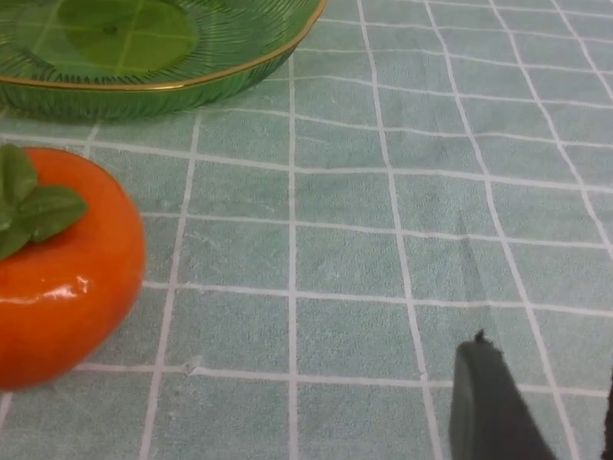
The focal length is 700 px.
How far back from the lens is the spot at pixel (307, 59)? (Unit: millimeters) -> 419 mm.
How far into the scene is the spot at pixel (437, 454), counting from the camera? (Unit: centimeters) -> 23.9 cm.
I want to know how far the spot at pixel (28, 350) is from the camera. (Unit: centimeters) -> 20.4 cm.
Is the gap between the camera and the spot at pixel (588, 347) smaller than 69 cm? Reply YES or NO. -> YES.
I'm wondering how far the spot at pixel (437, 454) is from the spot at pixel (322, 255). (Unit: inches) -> 3.8 in.
